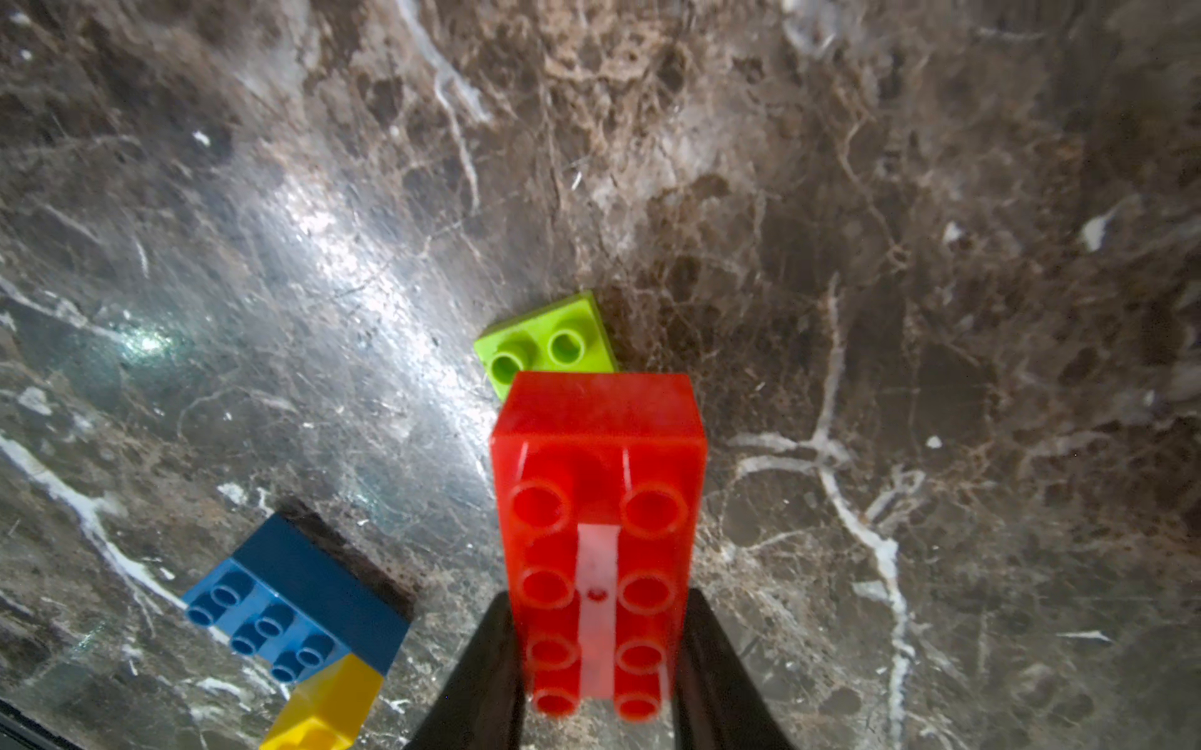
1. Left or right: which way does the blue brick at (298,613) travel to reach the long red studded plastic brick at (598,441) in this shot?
right
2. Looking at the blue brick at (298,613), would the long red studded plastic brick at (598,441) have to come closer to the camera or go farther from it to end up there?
farther
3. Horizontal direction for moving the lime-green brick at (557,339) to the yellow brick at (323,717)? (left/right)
left
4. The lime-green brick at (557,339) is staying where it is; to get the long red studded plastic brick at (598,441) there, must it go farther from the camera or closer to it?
farther
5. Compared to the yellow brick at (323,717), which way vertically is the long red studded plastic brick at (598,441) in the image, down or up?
up
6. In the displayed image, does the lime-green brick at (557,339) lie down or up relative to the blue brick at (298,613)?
up
